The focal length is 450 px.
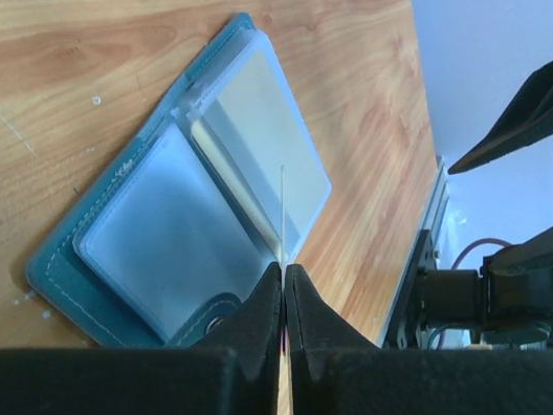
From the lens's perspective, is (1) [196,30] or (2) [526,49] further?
(2) [526,49]

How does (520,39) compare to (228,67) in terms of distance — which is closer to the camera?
(228,67)

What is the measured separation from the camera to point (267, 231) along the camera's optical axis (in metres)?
0.21

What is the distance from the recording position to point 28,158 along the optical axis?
0.412 feet

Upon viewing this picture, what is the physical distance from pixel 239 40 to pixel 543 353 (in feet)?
0.60

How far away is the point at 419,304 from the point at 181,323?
355mm

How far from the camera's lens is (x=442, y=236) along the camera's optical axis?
655 mm

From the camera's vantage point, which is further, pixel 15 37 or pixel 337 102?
pixel 337 102

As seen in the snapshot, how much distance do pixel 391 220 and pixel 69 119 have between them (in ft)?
1.13

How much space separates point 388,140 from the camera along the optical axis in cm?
44.5

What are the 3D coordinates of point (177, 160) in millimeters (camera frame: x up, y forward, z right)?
(16, 162, -35)

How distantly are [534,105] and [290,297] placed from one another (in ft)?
0.55

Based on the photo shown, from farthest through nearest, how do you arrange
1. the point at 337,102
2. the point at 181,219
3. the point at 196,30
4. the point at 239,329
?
1. the point at 337,102
2. the point at 196,30
3. the point at 181,219
4. the point at 239,329

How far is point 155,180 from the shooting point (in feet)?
0.50

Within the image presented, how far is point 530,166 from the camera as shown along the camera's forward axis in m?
0.68

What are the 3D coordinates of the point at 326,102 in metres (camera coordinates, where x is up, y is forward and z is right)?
(0.073, 0.313, 0.034)

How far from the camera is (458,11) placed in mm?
623

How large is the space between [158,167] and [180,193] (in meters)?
0.01

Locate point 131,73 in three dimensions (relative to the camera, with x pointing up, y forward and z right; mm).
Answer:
(47, 160, -51)

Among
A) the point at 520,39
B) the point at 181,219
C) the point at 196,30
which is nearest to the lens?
the point at 181,219

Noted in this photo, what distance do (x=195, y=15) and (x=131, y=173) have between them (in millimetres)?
86

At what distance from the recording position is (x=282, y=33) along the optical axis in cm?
26.3

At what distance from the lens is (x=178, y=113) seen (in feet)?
0.55
